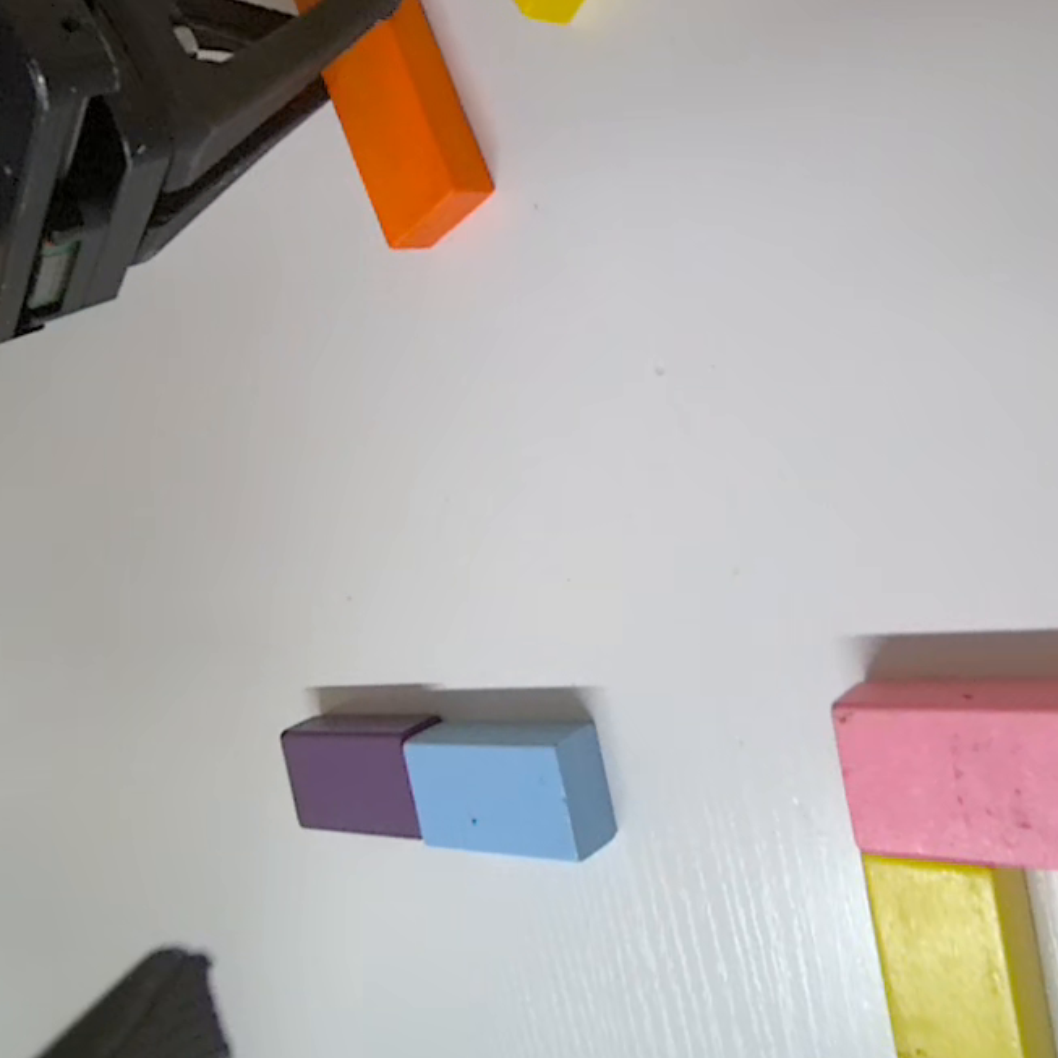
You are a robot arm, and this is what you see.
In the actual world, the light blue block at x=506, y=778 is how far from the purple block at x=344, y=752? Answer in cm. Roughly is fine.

approximately 6 centimetres

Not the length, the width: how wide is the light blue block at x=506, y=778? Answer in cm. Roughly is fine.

approximately 3 centimetres

